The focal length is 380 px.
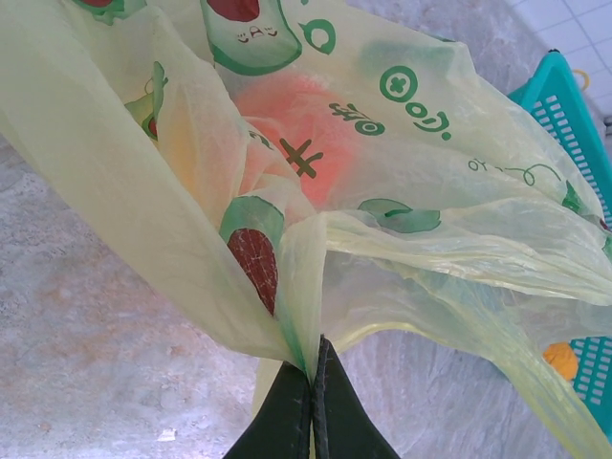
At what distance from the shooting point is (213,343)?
0.869 ft

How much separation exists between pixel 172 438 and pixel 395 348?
0.704ft

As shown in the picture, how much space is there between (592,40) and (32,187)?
75.1cm

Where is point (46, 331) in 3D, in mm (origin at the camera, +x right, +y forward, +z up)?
(-147, 210, -57)

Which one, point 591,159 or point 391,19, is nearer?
point 391,19

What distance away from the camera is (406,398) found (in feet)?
1.228

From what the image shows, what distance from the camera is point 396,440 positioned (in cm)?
36.6

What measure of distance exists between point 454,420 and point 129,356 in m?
0.360

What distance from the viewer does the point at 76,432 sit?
21.7cm

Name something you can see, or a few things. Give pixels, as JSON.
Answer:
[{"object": "thin translucent yellow-green plastic bag", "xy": [421, 143]}]

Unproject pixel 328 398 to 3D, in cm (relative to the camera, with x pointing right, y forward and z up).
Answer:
(0.4, 6.5, -2.9)

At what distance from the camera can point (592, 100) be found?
27.61 inches

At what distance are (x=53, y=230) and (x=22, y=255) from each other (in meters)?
0.020

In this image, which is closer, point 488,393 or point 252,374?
point 252,374

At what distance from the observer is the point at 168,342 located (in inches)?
9.74

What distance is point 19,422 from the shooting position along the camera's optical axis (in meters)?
0.203

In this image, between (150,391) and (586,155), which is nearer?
(150,391)

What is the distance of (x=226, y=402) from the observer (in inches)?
10.58
